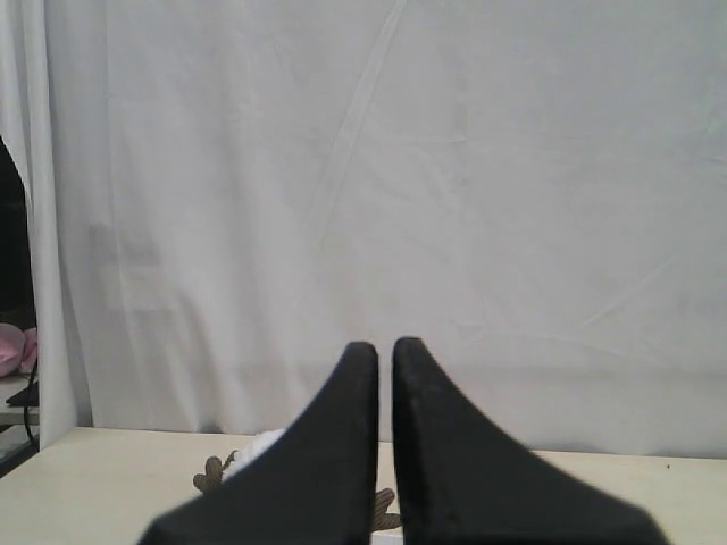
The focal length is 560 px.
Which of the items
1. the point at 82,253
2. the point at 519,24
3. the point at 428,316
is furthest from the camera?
the point at 82,253

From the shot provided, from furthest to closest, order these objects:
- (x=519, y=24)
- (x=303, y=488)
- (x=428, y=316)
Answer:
(x=428, y=316)
(x=519, y=24)
(x=303, y=488)

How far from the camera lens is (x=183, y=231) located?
0.87m

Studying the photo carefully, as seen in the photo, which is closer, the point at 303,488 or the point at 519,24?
the point at 303,488

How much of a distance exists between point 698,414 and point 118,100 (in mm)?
924

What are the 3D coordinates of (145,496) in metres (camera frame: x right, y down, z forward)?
(-0.298, 0.339, 0.777)

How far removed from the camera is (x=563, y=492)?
0.197 feet

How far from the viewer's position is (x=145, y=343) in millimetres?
931

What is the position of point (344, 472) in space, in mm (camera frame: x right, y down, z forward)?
(-2, 27, 67)

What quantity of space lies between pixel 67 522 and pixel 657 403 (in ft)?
2.59

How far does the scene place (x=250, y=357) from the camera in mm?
890

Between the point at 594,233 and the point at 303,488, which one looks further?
the point at 594,233

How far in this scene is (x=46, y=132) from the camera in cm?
86.8

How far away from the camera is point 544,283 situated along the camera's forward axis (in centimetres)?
75.3

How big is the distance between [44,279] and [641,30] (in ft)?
3.04

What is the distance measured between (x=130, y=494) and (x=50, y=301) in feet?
1.13

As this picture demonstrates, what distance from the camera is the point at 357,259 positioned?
81.0cm

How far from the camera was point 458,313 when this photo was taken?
31.08 inches

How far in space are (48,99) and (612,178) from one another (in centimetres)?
82.3

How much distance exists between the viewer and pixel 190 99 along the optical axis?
82.0 cm

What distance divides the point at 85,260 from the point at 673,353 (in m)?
0.89

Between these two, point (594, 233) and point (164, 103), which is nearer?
point (594, 233)

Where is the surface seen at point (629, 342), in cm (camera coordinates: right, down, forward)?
(35.1, 12.1, 74.1)
